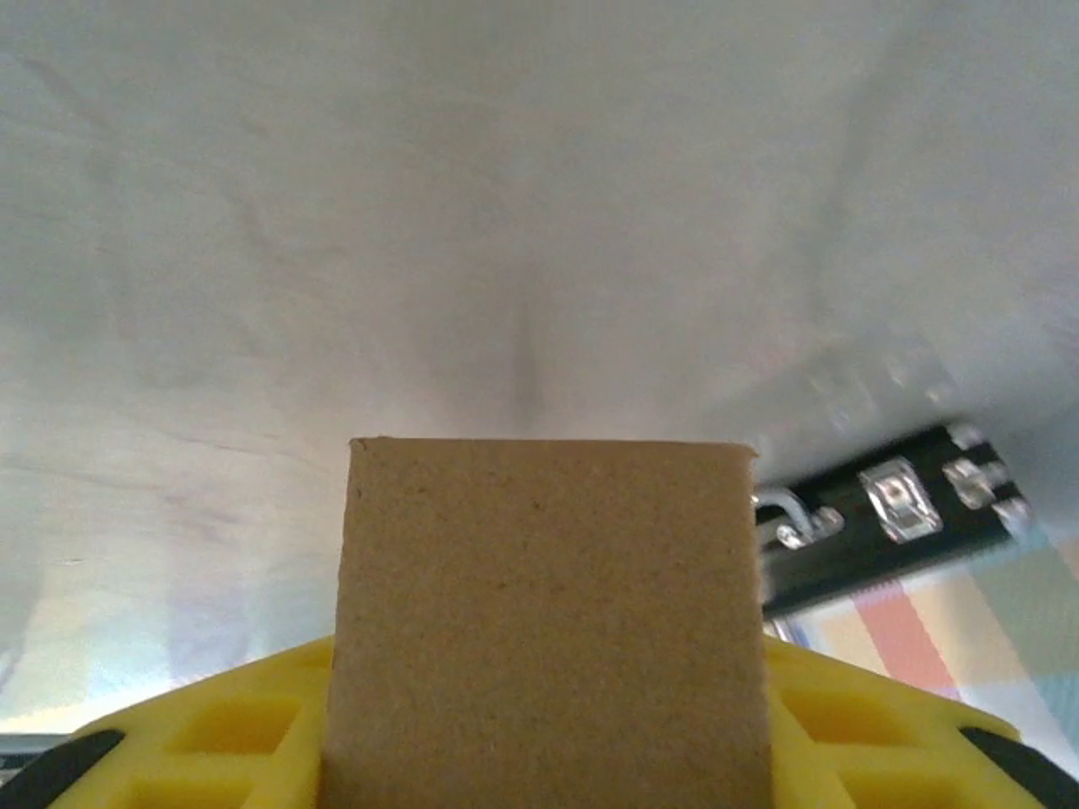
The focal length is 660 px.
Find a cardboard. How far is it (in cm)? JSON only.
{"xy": [548, 607], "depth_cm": 6.1}
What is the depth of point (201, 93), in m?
0.079
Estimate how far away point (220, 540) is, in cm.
21.2
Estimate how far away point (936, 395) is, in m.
0.309
